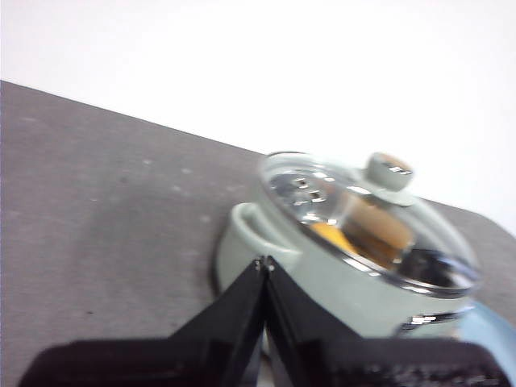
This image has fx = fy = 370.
required lateral move for the steamer at pixel [322, 275]	right
the steamer at pixel [322, 275] distance from lens	28 centimeters
wrist-cam vertical offset from the gripper's centerline to the steamer at pixel [322, 275]	9 centimeters down
